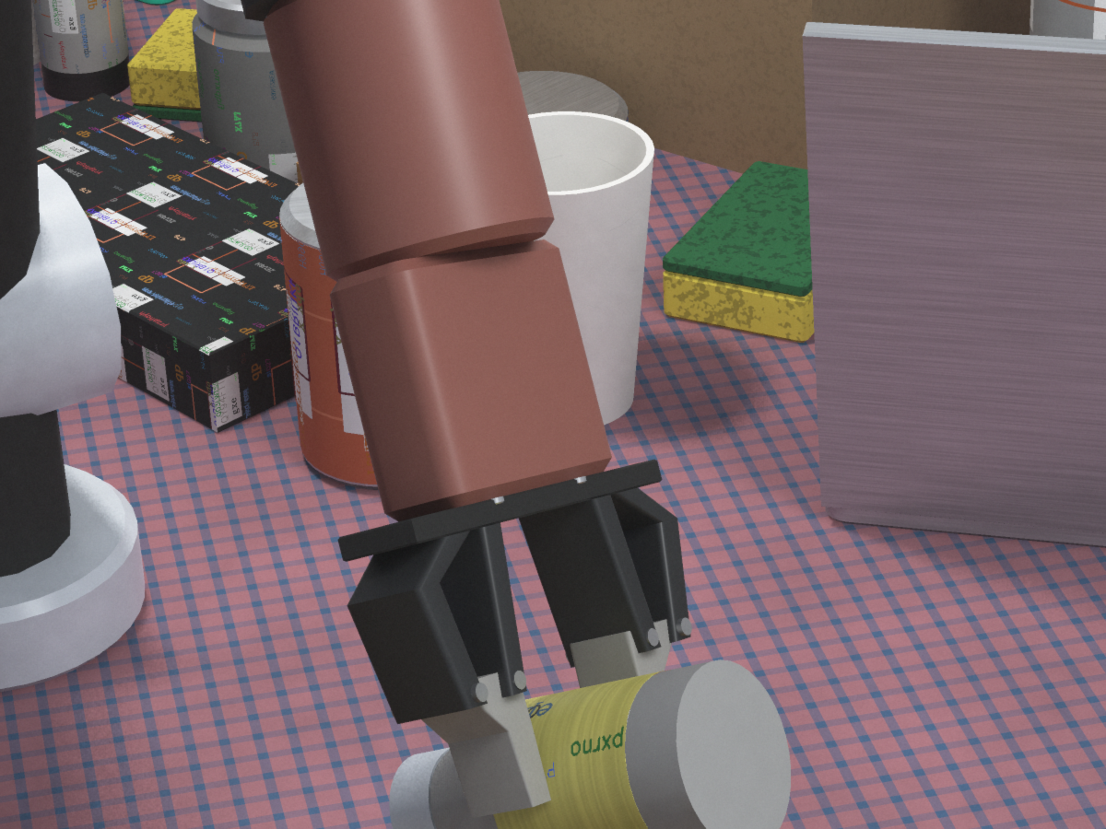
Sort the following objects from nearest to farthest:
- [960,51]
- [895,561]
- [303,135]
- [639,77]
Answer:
[303,135] → [960,51] → [895,561] → [639,77]

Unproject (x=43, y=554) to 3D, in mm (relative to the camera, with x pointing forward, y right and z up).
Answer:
(1179, -182, -50)

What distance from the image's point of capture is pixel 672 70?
59.22 inches

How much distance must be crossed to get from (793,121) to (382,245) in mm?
713

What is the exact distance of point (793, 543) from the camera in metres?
1.23

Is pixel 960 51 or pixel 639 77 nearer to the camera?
pixel 960 51

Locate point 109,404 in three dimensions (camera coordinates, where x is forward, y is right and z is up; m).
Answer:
(1.345, -0.181, 0.004)

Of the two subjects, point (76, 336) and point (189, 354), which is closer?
point (76, 336)

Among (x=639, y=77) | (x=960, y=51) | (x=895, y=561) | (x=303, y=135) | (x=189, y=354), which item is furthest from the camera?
(x=639, y=77)

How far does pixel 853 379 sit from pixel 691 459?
112mm

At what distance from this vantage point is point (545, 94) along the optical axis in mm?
1504

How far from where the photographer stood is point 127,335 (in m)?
1.34

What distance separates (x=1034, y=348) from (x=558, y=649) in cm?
20.0

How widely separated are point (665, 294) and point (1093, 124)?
317mm

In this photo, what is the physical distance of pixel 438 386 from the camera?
0.77 meters

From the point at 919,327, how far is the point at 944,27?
39.9 centimetres

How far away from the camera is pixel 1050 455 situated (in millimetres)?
1198

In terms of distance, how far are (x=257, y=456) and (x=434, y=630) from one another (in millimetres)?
557

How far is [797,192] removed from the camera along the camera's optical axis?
4.671 feet

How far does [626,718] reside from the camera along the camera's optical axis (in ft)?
2.53

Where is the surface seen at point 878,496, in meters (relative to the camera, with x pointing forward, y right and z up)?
(1.231, 0.122, -0.031)

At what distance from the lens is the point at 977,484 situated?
121.6 centimetres
